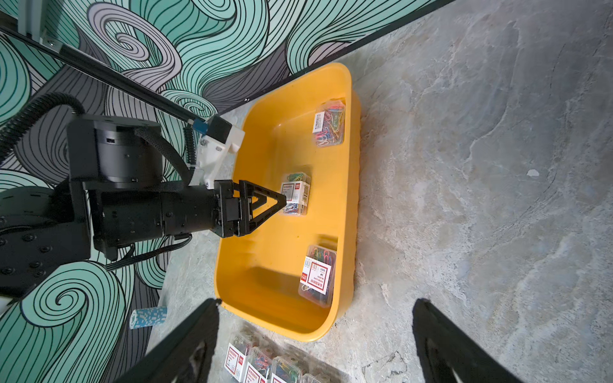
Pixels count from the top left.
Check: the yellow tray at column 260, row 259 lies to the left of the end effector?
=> yes
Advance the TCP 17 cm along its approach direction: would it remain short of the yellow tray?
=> yes
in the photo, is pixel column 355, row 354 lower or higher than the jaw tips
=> lower
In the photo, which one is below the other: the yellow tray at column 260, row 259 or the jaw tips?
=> the jaw tips
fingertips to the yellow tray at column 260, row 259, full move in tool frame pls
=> left: 9.7 cm, down: 19.9 cm, forward: 23.9 cm
